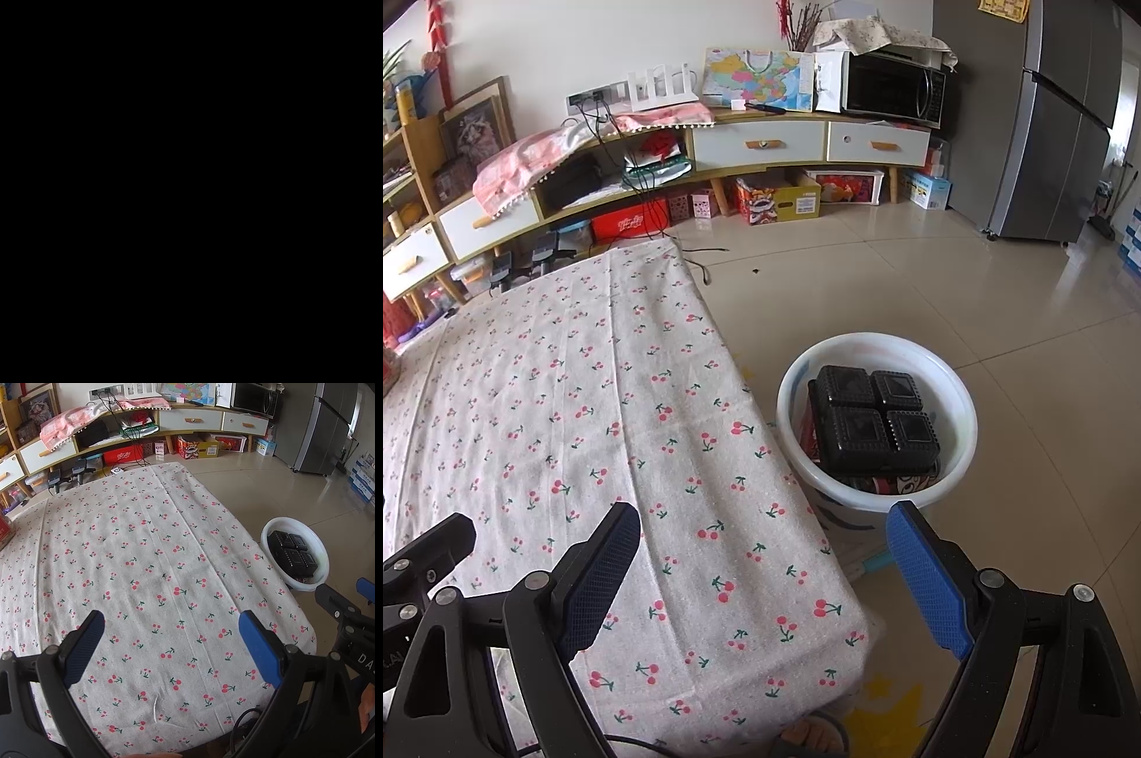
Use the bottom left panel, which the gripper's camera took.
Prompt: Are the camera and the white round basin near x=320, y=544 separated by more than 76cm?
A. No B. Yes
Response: A

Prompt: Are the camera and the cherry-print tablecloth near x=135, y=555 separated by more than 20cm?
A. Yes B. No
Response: A

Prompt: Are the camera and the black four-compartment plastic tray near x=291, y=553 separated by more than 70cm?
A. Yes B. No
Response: B

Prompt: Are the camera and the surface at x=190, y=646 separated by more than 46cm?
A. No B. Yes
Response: A

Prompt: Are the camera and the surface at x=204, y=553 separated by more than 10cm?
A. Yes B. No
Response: A

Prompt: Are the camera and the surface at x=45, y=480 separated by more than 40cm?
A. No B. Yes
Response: B

